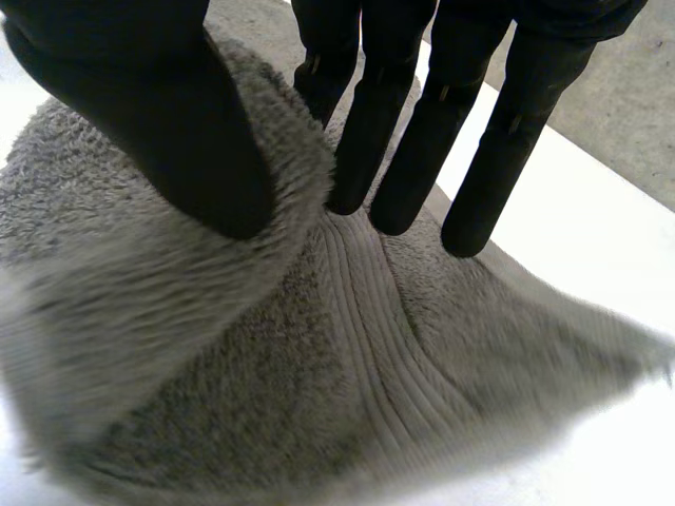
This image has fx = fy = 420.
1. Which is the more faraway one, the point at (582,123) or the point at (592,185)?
point at (582,123)
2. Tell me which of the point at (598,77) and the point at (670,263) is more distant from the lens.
point at (598,77)
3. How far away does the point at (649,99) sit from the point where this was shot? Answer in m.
0.554
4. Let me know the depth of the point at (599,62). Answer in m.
0.583
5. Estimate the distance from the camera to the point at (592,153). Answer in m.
0.612
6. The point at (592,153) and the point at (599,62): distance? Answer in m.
0.126
